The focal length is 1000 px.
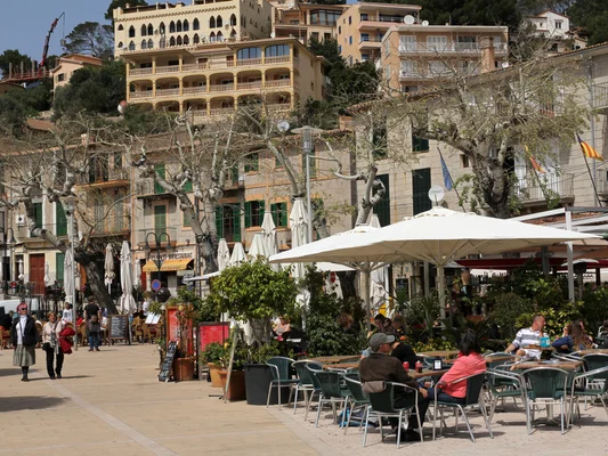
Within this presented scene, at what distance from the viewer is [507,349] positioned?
14290mm

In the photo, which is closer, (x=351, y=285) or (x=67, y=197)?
(x=351, y=285)

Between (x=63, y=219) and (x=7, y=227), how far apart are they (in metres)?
3.68

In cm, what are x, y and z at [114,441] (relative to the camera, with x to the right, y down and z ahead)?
(-220, 248, 1168)

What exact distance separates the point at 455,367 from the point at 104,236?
167 ft

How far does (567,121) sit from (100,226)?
38706mm

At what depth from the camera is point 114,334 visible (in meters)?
35.1

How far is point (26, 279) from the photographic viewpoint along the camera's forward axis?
63881mm

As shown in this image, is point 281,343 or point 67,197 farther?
point 67,197

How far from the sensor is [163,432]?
40.6 ft

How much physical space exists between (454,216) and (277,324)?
5.55 metres

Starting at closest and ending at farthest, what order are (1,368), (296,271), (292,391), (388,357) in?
(388,357)
(292,391)
(296,271)
(1,368)

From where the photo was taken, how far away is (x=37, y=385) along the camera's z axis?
20.3 meters

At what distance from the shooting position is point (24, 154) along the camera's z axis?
50655 mm

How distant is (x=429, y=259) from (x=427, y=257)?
9cm

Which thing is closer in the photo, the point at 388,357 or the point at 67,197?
the point at 388,357

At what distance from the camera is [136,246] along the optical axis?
59.1 metres

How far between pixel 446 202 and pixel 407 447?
30.9 m

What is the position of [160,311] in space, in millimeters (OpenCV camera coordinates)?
(-3148, 1836, 22020)

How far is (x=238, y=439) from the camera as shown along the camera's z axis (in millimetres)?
11556

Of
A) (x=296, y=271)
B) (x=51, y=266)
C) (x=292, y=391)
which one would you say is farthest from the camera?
(x=51, y=266)

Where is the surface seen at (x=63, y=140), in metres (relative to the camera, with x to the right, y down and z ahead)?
(-10.13, -3.67, 42.36)

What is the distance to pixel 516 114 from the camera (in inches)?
919
